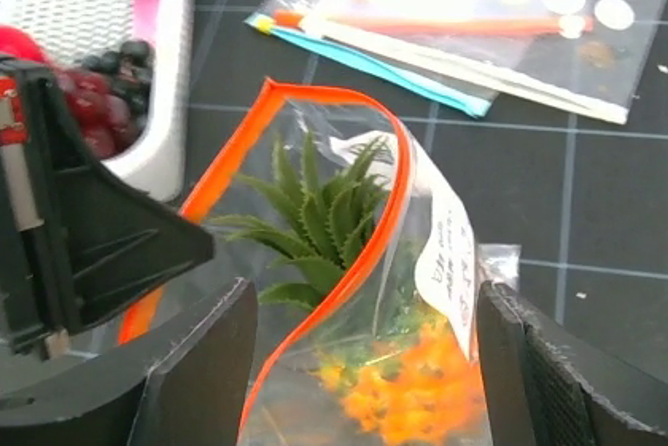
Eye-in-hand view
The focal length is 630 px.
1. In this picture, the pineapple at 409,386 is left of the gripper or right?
right
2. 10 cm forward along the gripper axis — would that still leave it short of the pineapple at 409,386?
no
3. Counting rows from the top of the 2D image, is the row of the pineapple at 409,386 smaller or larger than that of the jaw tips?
larger
